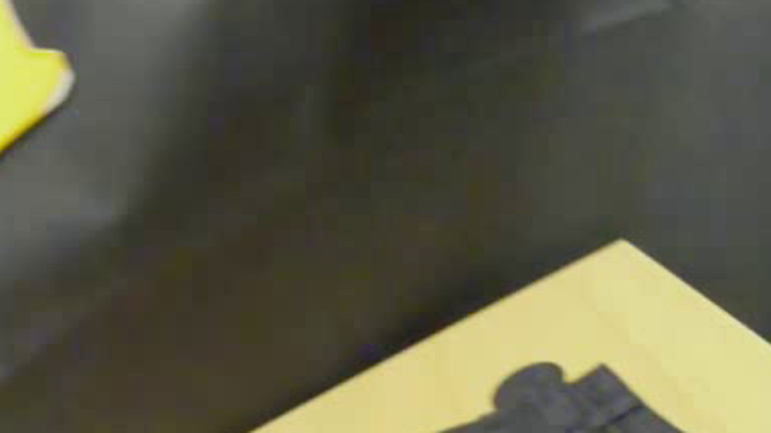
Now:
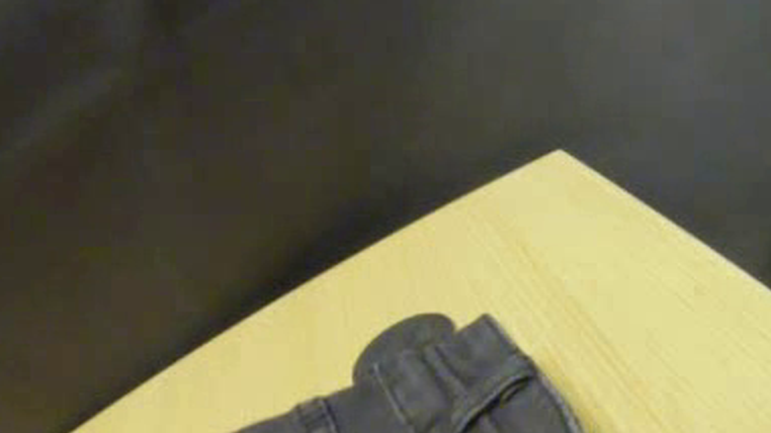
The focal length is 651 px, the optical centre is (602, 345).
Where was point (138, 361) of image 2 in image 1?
[281, 392]
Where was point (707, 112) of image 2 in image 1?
[733, 209]
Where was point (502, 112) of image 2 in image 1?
[576, 210]
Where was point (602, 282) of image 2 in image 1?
[664, 343]
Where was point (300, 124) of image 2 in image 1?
[429, 216]
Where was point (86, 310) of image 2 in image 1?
[242, 350]
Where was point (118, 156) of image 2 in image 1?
[284, 232]
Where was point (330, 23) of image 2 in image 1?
[454, 140]
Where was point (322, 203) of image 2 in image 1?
[442, 276]
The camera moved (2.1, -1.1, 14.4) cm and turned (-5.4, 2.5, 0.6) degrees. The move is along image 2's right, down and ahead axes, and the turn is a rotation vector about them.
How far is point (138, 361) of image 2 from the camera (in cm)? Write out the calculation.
Same point in image 1: (281, 392)
Lens distortion: too large to triangulate
Depth by eye ~ 38.2 cm
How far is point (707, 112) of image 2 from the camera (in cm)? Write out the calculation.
Same point in image 1: (733, 209)
Lens distortion: too large to triangulate
Depth by eye ~ 43.8 cm
